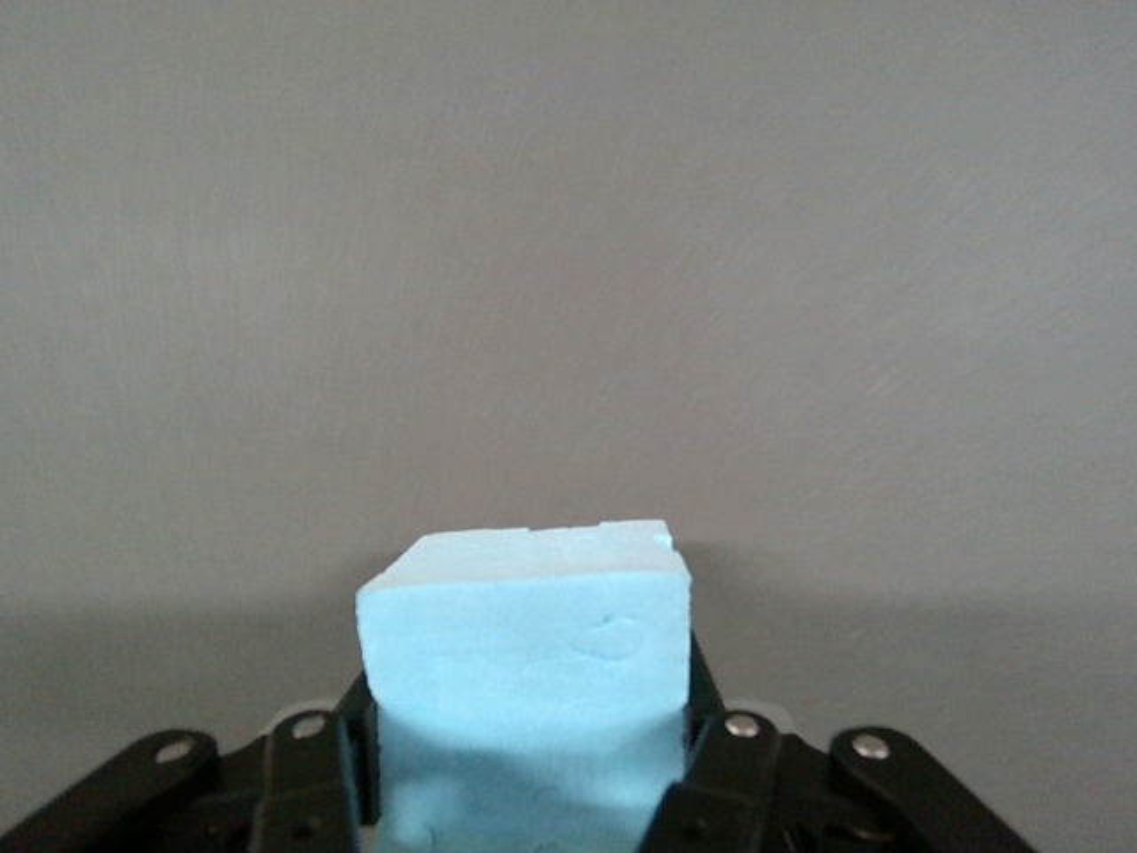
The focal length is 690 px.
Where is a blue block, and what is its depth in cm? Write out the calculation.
Location: (526, 653)
Opposite edges: (370, 686), (688, 686)
Size in the image = 688 - 370 = 318 px
True size ≈ 5.9 cm
Depth = focal length · true size / size in the image = 690 · 5.9 / 318 = 12.8 cm
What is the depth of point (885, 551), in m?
0.225
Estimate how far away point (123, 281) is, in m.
0.221
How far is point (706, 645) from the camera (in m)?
0.223
